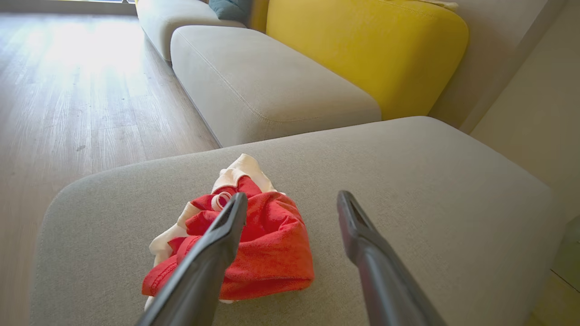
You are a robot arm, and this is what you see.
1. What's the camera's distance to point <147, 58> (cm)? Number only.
154.6
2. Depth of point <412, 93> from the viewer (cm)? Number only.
76.6
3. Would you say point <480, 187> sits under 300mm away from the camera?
no
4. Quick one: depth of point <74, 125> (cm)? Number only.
92.5
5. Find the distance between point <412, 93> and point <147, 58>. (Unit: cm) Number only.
169.1
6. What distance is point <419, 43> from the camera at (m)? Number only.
0.677
